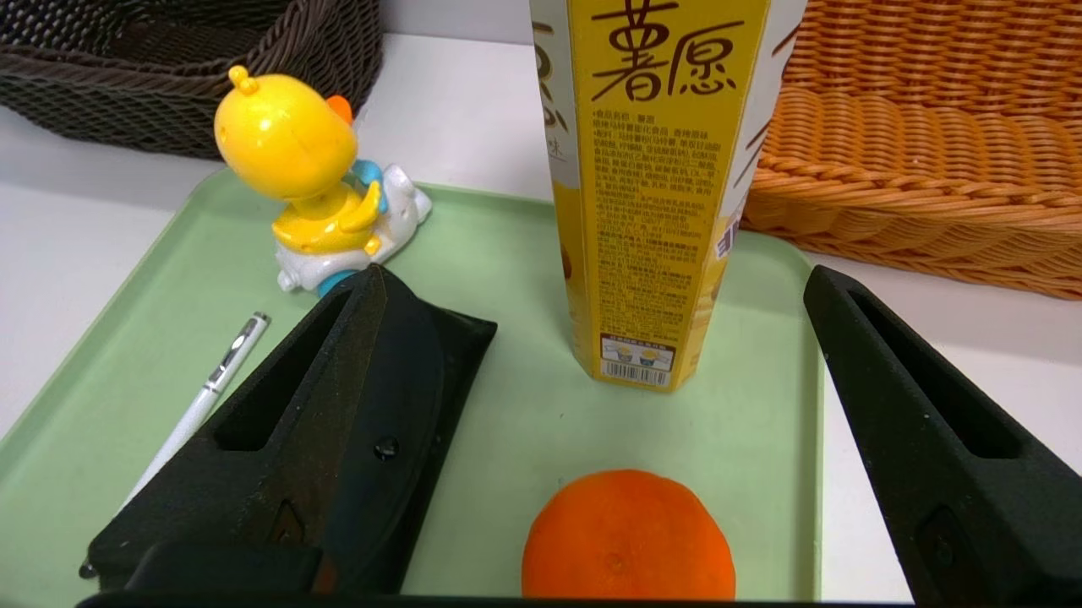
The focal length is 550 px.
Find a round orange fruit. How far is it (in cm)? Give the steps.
Pixel: (626, 541)
Endpoints: (529, 533), (724, 535)
Apparent size = √((724 − 529)² + (535 − 533)²) = 195 px
True size ≈ 6.4 cm
Depth = focal length × true size / apparent size = 550 × 6.4 / 195 = 18.1 cm
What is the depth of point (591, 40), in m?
0.118
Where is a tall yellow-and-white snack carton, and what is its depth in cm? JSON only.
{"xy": [651, 194], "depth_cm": 15.2}
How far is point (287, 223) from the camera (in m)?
0.273
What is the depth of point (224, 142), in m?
0.225
